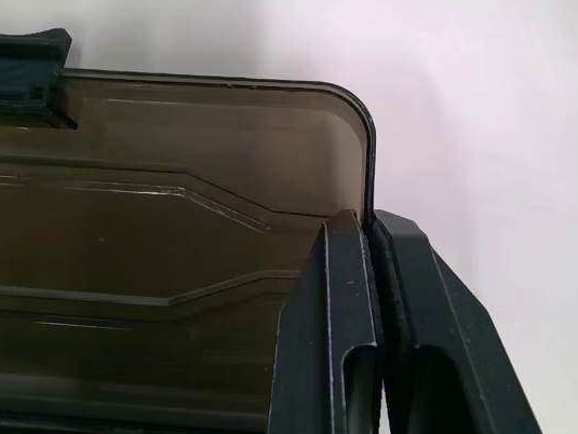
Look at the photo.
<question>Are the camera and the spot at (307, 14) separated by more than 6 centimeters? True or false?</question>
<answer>true</answer>
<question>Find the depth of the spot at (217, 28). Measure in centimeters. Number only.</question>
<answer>14.3</answer>
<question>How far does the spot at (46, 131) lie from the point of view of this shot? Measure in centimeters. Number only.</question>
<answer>11.5</answer>
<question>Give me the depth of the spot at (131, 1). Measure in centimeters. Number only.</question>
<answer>14.6</answer>
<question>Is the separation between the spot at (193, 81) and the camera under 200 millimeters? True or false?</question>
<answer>true</answer>
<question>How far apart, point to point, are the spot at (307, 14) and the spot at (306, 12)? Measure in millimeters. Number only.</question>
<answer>1</answer>
